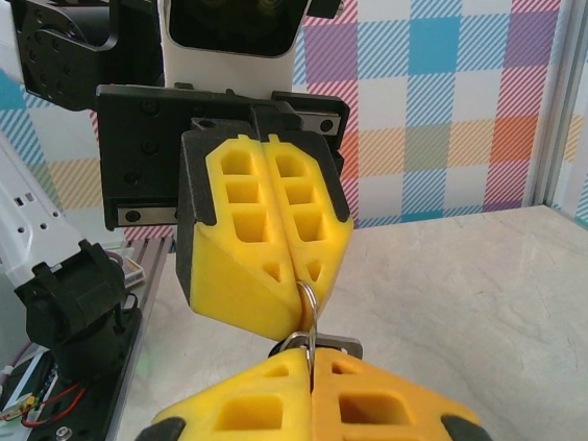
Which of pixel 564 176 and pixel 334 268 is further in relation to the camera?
pixel 564 176

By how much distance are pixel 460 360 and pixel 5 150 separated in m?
0.50

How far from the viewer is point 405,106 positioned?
711 mm

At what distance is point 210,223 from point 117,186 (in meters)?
0.06

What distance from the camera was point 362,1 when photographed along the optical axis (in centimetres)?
63.0

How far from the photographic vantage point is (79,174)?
688mm

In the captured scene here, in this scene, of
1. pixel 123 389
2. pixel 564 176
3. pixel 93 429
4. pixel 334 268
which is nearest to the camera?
pixel 334 268

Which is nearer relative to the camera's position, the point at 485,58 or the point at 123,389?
the point at 123,389

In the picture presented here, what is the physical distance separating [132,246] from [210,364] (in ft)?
1.14

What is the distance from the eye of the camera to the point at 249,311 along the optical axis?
0.12 meters

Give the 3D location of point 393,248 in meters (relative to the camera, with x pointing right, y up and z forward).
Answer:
(0.162, -0.046, 0.663)

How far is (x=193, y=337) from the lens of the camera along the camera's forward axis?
0.51 m

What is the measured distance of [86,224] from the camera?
0.73 metres

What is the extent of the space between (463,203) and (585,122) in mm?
248

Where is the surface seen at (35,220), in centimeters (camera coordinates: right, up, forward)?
(-23.9, 0.0, 38.3)

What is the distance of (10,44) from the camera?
249 mm

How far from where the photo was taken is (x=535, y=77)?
719mm
